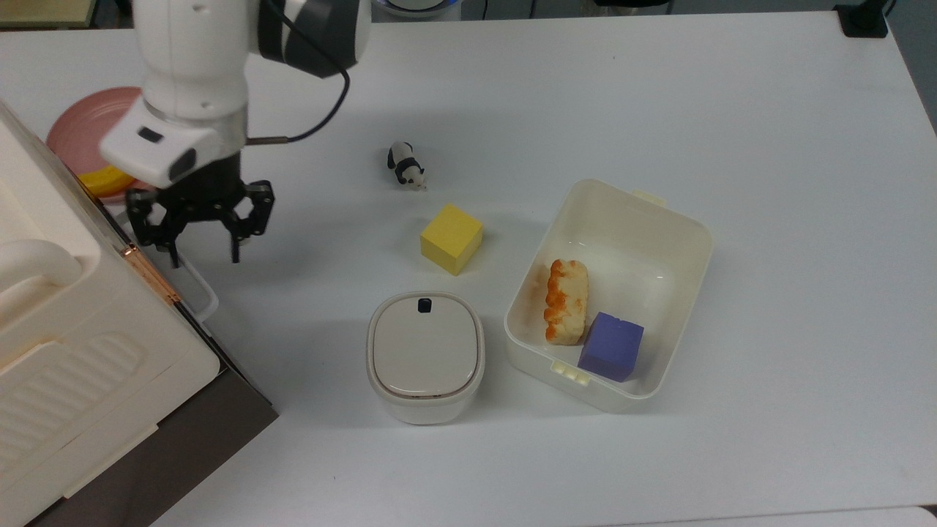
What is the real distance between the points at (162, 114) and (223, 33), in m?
0.095
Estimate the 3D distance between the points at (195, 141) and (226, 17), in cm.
10.9
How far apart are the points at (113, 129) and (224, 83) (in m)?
0.102
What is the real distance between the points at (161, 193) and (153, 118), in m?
0.107
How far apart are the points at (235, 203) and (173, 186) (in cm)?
7.3
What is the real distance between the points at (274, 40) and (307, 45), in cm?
3.1
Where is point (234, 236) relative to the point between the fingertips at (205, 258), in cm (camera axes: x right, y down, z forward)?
4.2, -2.3, -2.6
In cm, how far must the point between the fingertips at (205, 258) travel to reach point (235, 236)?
5.5
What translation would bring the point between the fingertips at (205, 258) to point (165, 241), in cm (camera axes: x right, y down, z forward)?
-1.9, -1.6, -5.6
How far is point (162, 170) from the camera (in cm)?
53.2
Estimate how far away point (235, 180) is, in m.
0.635
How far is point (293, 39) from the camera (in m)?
0.570
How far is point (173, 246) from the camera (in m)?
0.690
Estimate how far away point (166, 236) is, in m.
0.674
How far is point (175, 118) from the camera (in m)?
0.542
